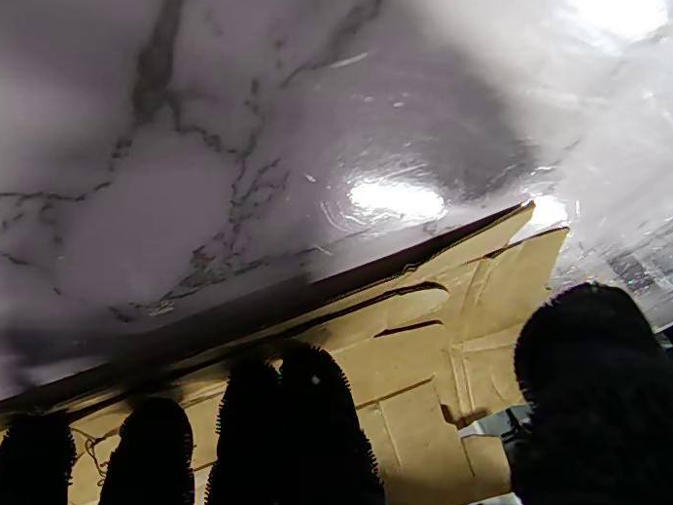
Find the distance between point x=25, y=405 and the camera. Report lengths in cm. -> Roughly 11.2 cm
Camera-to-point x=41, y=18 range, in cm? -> Roughly 5.1 cm
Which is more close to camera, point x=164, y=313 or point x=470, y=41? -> Point x=470, y=41
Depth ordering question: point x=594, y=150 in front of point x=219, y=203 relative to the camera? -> Nope
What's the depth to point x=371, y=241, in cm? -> Roughly 13.6 cm
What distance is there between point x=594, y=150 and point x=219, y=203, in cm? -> Roughly 10.2 cm
